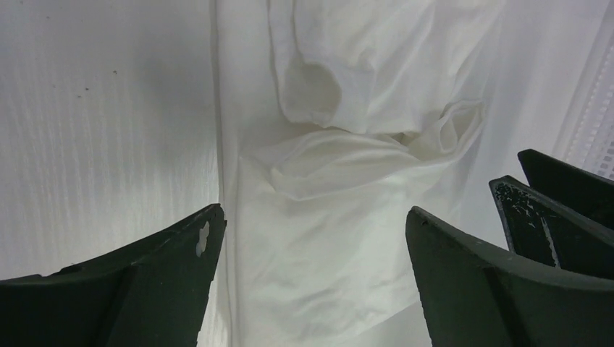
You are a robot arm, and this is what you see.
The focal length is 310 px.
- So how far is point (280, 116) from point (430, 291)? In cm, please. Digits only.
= 12.5
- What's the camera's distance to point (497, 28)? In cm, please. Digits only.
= 27.4
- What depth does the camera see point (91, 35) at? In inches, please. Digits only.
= 5.1
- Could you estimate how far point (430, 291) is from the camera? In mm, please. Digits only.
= 116
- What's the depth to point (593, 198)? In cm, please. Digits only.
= 25.6
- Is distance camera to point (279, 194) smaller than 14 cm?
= No
